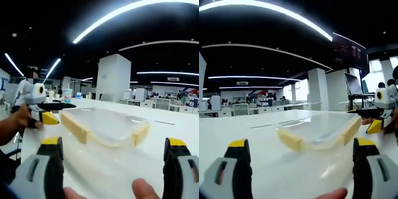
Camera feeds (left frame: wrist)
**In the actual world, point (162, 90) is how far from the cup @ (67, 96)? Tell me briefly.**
~5879 mm

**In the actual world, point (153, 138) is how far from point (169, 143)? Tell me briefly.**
~183 mm

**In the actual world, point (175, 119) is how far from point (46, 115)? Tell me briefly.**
~650 mm

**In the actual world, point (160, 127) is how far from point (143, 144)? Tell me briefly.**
~185 mm

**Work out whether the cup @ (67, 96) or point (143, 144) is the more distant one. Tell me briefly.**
The cup @ (67, 96), it's more distant.

